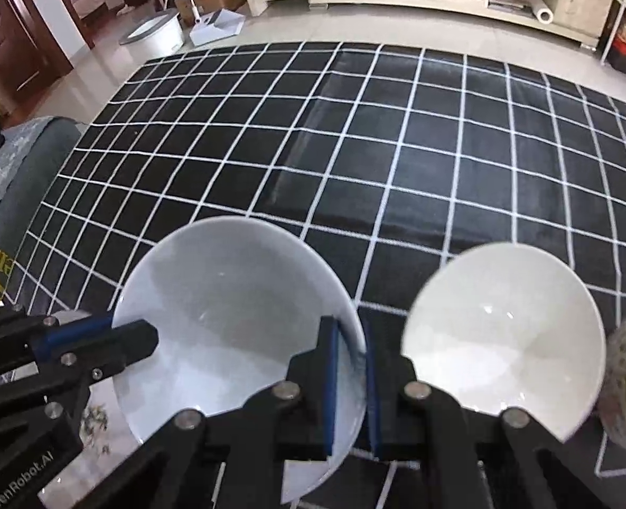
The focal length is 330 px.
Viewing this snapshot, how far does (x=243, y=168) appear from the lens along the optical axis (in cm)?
26.0

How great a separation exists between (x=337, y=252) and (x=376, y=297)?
0.040m

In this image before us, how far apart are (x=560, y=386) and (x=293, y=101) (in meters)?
0.309

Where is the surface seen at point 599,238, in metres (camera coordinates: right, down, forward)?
(0.215, -0.010, 0.174)

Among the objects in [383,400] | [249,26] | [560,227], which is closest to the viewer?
[383,400]

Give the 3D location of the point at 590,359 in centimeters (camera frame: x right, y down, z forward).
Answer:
(13.2, 5.3, 10.8)

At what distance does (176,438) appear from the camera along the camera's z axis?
62mm

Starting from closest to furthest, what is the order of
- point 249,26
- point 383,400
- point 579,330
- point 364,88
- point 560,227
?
point 383,400
point 579,330
point 560,227
point 364,88
point 249,26

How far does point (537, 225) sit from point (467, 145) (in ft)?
0.284

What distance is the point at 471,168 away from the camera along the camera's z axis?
219 millimetres

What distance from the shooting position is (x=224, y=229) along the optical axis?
0.446 feet

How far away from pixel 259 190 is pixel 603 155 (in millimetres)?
316

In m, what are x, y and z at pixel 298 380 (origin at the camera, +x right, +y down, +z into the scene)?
(-0.005, 0.036, 0.088)

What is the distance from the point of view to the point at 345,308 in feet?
0.371

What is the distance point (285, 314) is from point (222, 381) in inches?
1.95

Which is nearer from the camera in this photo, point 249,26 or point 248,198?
point 248,198

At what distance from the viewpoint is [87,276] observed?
0.250 metres

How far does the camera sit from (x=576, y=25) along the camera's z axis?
29.40 inches

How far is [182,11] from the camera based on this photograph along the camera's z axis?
45.65 inches

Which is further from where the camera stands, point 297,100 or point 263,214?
point 297,100

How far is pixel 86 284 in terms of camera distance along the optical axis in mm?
247

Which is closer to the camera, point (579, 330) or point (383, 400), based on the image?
point (383, 400)

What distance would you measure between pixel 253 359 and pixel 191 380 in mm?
35
